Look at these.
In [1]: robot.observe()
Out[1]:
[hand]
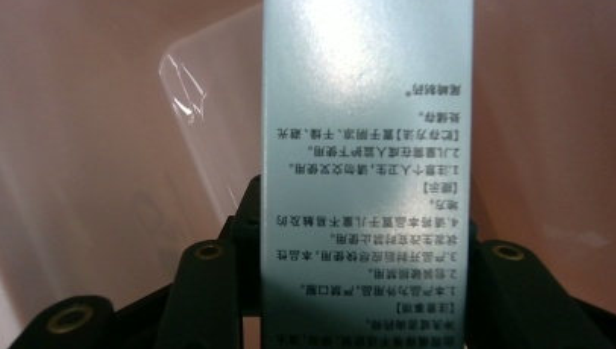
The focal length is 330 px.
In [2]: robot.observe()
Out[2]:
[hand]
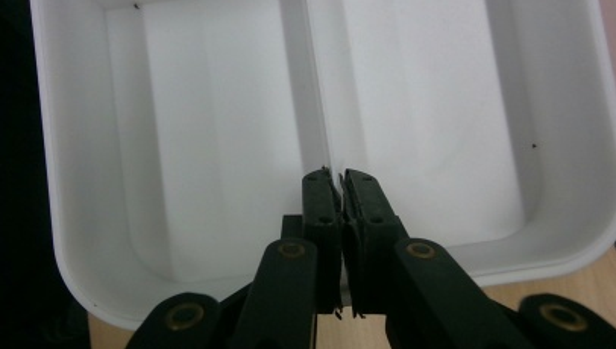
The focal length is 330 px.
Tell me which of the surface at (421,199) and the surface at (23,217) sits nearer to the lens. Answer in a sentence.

In the comparison between the surface at (421,199) and the surface at (23,217), the closer to the camera is the surface at (421,199).

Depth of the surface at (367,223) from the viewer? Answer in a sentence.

The surface at (367,223) appears at a camera distance of 7.7 centimetres.

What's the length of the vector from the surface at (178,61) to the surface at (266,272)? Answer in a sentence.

A string stretched from the surface at (178,61) to the surface at (266,272) would measure 15.3 centimetres.

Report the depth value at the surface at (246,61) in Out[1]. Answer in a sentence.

Looking through the camera, the surface at (246,61) in Out[1] is about 18.7 centimetres away.

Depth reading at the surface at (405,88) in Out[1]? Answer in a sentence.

The photo places the surface at (405,88) in Out[1] at a depth of 6.6 centimetres.

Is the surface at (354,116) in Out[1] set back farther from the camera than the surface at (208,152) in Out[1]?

No

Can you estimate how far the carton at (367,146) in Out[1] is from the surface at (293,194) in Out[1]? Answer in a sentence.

The segment joining the surface at (293,194) in Out[1] and the carton at (367,146) in Out[1] has a length of 1.8 centimetres.

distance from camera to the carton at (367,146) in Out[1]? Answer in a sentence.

From the lens, the carton at (367,146) in Out[1] is about 6.7 centimetres away.

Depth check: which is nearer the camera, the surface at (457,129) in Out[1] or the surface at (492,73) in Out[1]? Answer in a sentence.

Checking the surface at (457,129) in Out[1] against the surface at (492,73) in Out[1], the one with less depth is the surface at (457,129) in Out[1].

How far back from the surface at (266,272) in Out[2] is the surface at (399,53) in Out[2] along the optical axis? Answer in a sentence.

The surface at (399,53) in Out[2] sits deeper in the scene than the surface at (266,272) in Out[2], by 11.3 centimetres.

